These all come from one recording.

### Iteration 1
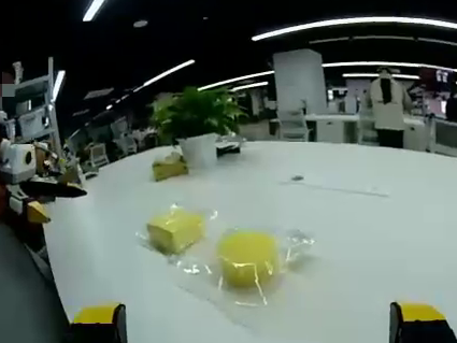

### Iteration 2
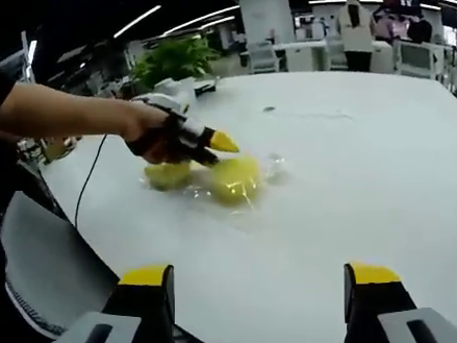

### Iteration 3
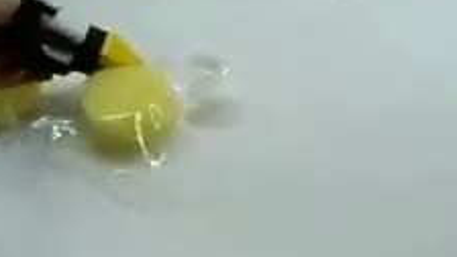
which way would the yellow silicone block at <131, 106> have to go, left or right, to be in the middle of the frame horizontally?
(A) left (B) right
(B) right
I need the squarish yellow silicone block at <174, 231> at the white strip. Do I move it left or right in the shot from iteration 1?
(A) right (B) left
(A) right
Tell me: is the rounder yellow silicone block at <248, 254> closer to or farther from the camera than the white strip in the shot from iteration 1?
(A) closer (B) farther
(A) closer
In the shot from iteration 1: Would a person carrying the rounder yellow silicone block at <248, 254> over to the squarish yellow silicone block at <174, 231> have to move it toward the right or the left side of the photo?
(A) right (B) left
(B) left
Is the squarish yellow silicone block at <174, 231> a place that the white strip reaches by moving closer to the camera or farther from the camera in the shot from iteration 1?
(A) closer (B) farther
(A) closer
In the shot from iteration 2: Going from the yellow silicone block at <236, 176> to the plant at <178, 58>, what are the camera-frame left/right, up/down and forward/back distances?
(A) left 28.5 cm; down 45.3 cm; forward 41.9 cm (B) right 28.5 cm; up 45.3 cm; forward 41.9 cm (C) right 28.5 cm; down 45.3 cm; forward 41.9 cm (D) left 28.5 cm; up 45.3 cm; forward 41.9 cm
(D) left 28.5 cm; up 45.3 cm; forward 41.9 cm
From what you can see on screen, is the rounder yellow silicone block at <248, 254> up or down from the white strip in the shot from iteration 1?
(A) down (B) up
(A) down
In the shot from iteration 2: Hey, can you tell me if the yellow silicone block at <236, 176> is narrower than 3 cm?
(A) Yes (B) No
(B) No
